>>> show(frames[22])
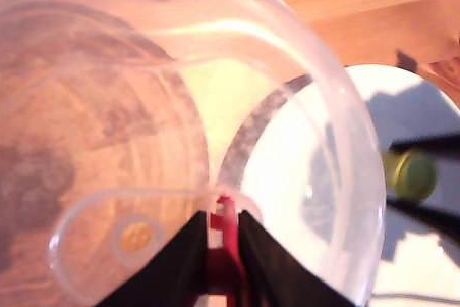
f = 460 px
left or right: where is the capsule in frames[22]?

Right

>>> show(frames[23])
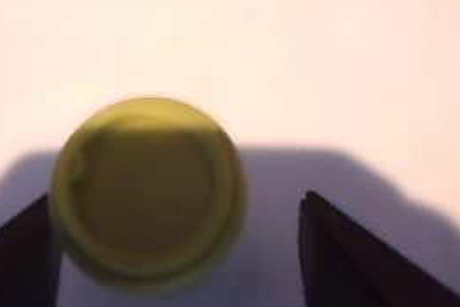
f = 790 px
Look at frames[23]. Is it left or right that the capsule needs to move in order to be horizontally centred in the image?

Right

